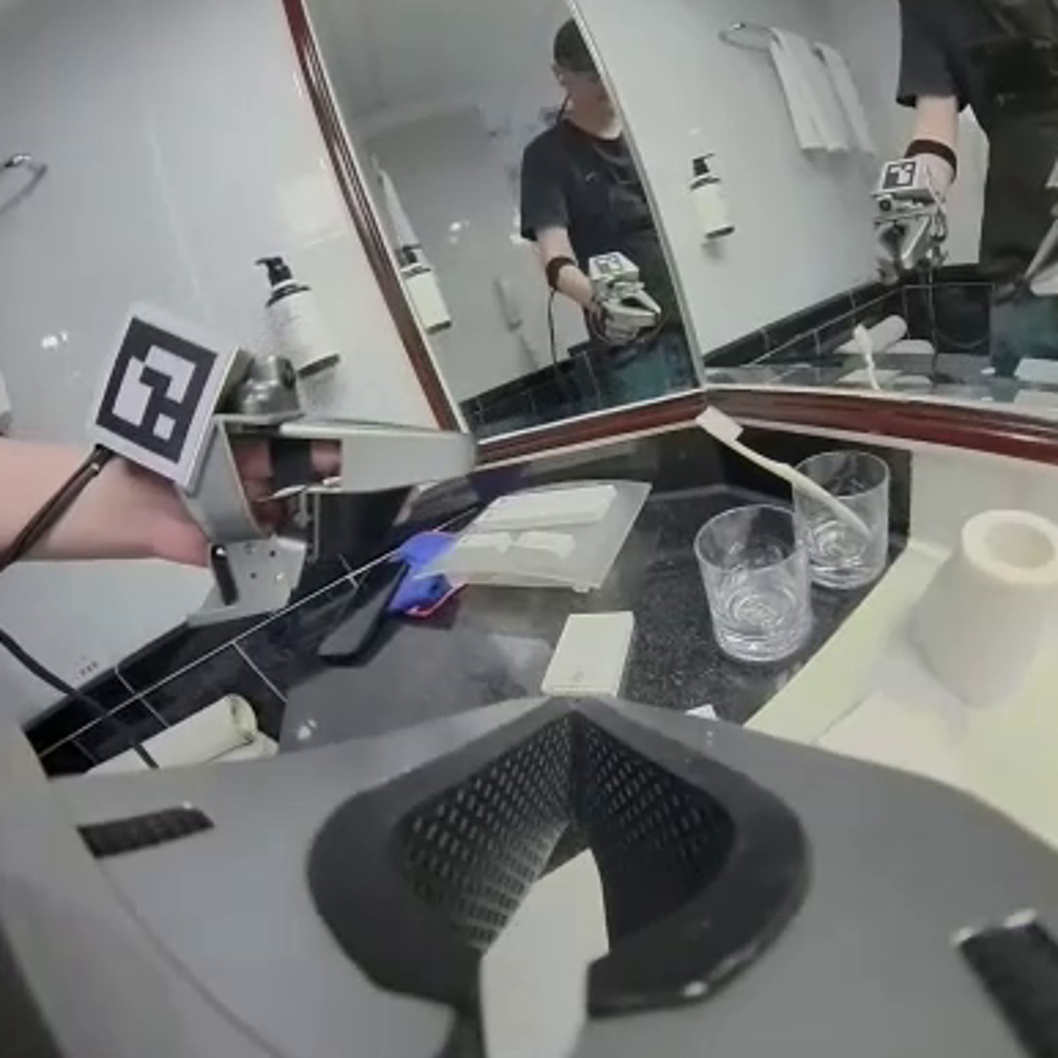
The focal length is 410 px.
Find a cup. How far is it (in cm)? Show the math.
Location: (749, 552)
Edge pixels: (708, 595), (807, 573)
Size in pixels = √((807 - 708)² + (595 - 573)²) = 101 px
Actual size ≈ 6.8 cm
Depth = focal length × actual size / size in pixels = 410 × 6.8 / 101 = 27.6 cm
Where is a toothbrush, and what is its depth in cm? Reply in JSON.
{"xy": [714, 420], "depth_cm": 30.3}
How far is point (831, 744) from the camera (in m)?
0.193
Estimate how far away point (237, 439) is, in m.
0.154
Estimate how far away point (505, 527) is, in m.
0.520
